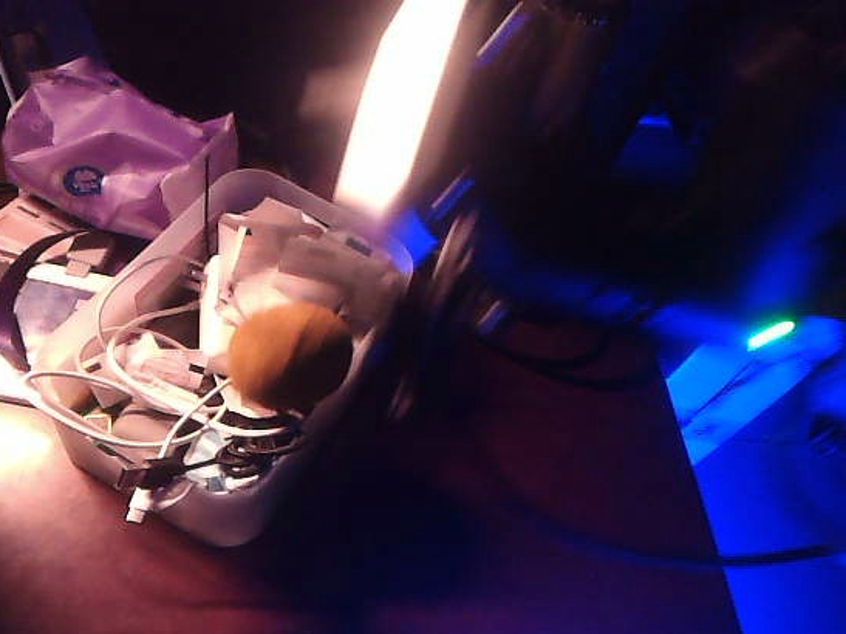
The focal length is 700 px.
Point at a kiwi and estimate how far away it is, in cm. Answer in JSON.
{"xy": [291, 353], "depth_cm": 36.3}
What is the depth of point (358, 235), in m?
0.45
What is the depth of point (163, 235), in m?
0.45
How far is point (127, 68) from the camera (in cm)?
65.2
